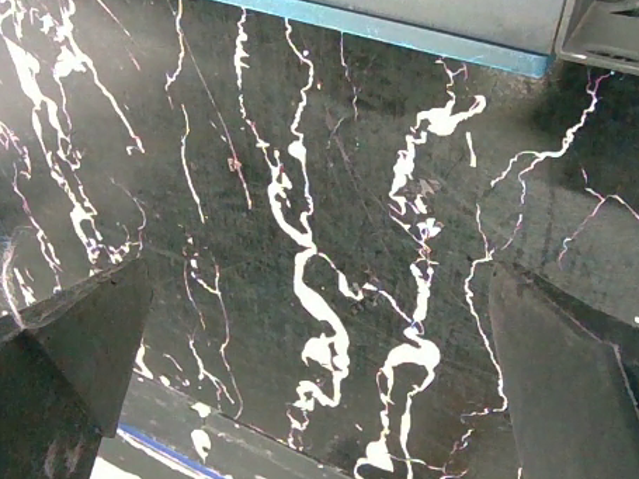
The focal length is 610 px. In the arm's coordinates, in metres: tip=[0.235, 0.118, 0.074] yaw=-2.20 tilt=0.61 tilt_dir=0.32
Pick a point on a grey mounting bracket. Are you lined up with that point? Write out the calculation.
Grey mounting bracket: at (615, 34)
Going straight down, the gripper lands at: (415, 169)
Offset right in the image ≈ 0.053 m
Offset up in the image ≈ 0.057 m
Image right, in the arm's axes = (cos(yaw), sin(yaw)) = (cos(-2.20), sin(-2.20)) = (-0.589, -0.808)
Image up, in the arm's axes = (-sin(yaw), cos(yaw)) = (0.808, -0.589)
Move = offset right × image right + offset up × image up = 0.053 × (-0.589, -0.808) + 0.057 × (0.808, -0.589) = (0.015, -0.076) m
Goal = tip + move = (0.235, 0.118) + (0.015, -0.076) = (0.250, 0.042) m
Length of the move = √(0.015² + (-0.076)²) = 0.077 m
Lined up (within 0.02 m)? 0.077 ≥ 0.02, so no
